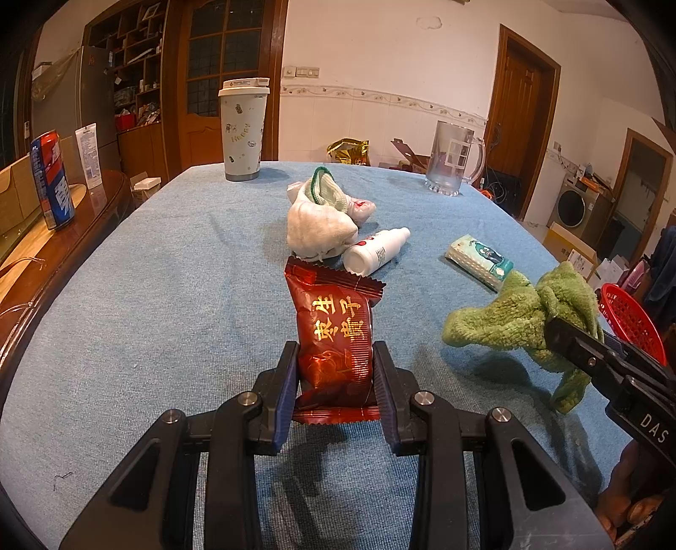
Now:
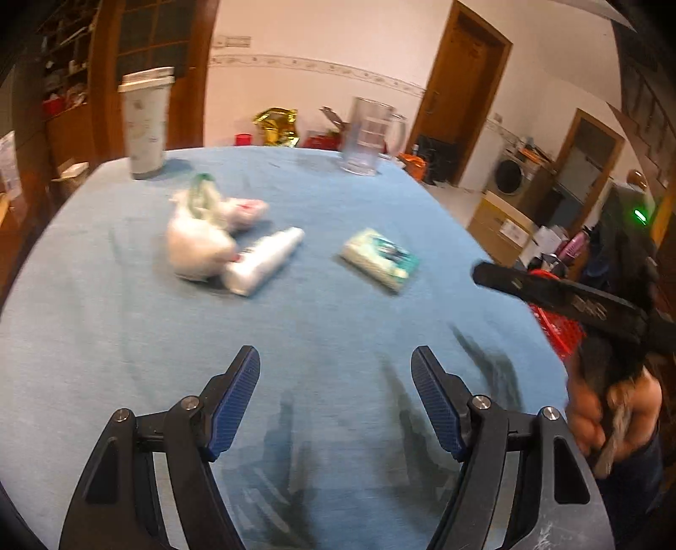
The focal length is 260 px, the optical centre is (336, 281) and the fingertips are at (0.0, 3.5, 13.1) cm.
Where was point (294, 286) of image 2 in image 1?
[407, 275]
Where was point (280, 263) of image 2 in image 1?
[393, 256]
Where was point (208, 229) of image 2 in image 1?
[335, 212]
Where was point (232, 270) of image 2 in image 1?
[357, 251]
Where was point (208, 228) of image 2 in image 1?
[334, 211]
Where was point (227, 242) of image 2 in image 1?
[354, 225]
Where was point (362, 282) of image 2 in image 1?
[466, 279]
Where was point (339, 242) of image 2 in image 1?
[441, 246]
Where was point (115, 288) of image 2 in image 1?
[221, 263]
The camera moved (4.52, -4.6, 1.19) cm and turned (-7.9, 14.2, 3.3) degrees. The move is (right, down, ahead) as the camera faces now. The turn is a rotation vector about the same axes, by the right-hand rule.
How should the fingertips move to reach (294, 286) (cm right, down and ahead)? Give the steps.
Same point in image 1: (407, 275)
Lens distortion: small
Corrected for the turn = (407, 275) rotated by (7.9, -14.2, -3.3) degrees = (340, 237)
Disparity in y = 237 - 286 = -49 px
Pixels from centre = 237 - 281 = -44 px
Depth = (focal length * move down - pixels from centre * move ahead) / disparity = (260 * (-4.6) - (-44) * 1.19) / (-49) = (-1196 - (-52.36)) / (-49) = -1143.64 / (-49) = 23.3 cm
Right of the camera = (x - centre x) * depth / focal length = (294 - 336) * 23.3 / 260 = -3.8 cm
Down from the camera = (y - centre y) * depth / focal length = (286 - 281) * 23.3 / 260 = 0.4 cm
Offset = (right, down, depth) - fingertips = (-3.8, 0.4, 23.3) - (0.0, 3.5, 13.1) = (-3.8, -3.1, 10.2) cm
If I closed now, would that point be between the fingertips? no
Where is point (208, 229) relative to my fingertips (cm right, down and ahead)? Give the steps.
Same point in image 1: (335, 212)
Lens distortion: noticeable, but triangulation still works here
Corrected for the turn = (335, 212) rotated by (7.9, -14.2, -3.3) degrees = (262, 171)
Disparity in y = 171 - 229 = -58 px
Pixels from centre = 171 - 281 = -110 px
Depth = (focal length * move down - pixels from centre * move ahead) / disparity = (260 * (-4.6) - (-110) * 1.19) / (-58) = (-1196 - (-130.9)) / (-58) = -1065.1 / (-58) = 18.4 cm
Right of the camera ~ -10.1 cm
Down from the camera ~ -4.1 cm
Offset = (right, down, depth) - fingertips = (-10.1, -4.1, 18.4) - (0.0, 3.5, 13.1) = (-10.1, -7.6, 5.3) cm
If I closed now, would that point be between the fingertips? no
